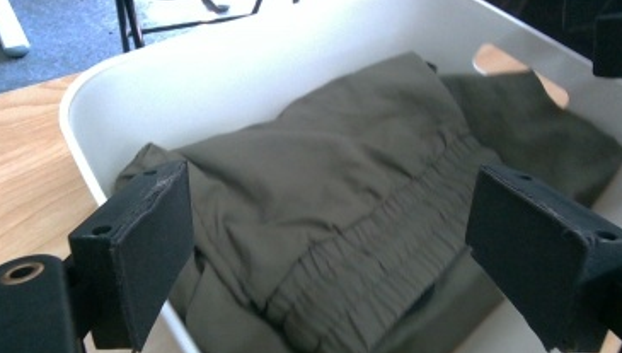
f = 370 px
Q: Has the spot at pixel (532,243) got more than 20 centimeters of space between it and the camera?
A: No
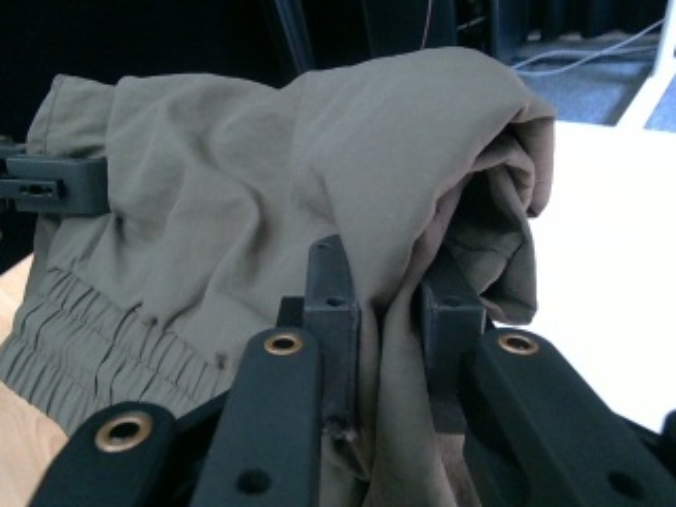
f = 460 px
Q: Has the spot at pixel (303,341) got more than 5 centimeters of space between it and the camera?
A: Yes
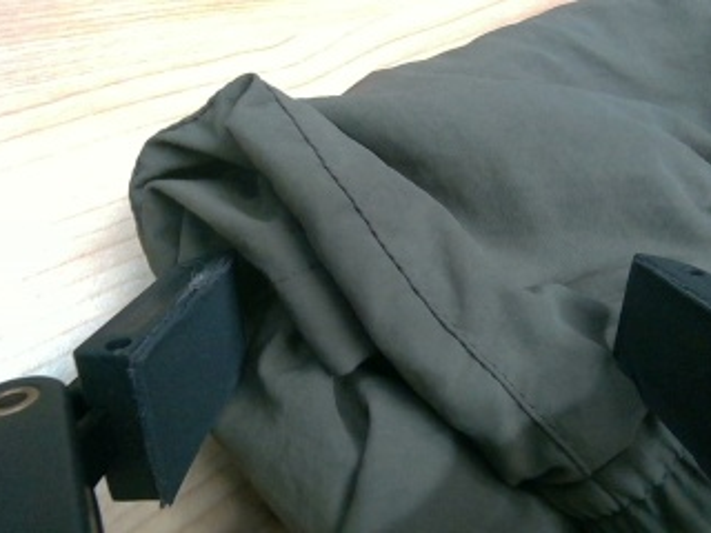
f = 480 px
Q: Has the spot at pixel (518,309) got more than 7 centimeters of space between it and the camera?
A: Yes
